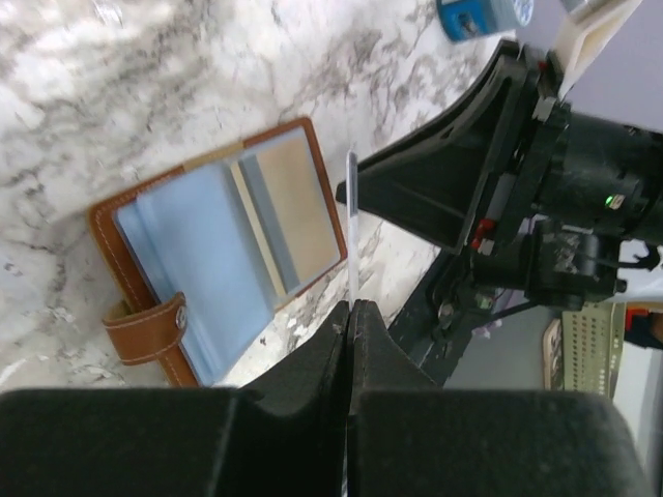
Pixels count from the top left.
### Relative to the point at (223, 370), how far back does the point at (491, 41) sit?
a. 5 inches b. 1 inch c. 11 inches d. 2 inches
c

### Relative to the point at (395, 419), how far back does the point at (56, 184) sit?
a. 1 inch b. 3 inches c. 6 inches
c

### Relative to the point at (370, 377), how far back does the point at (631, 366) sit?
a. 337 inches b. 213 inches c. 135 inches d. 86 inches
d

### What distance is the point at (287, 41) from the camera at?
a. 4 inches b. 3 inches c. 7 inches d. 11 inches
d

### What is the direct line distance between the point at (631, 366) and the point at (370, 377)?
a. 109 inches b. 216 inches
a

